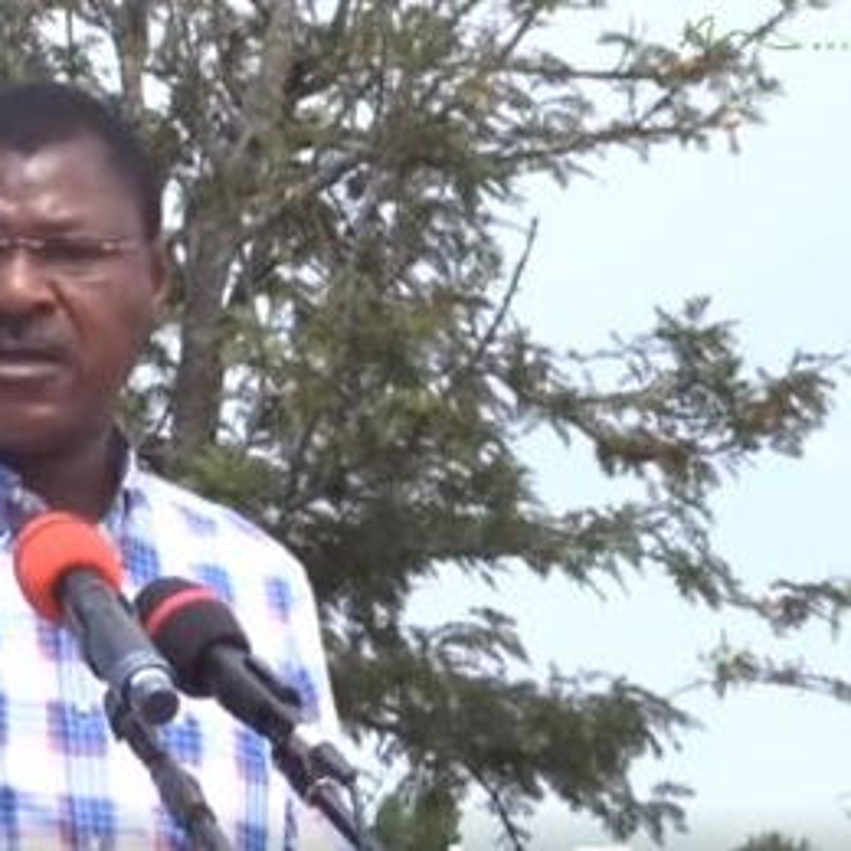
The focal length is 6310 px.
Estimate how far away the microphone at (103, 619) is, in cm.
388.4
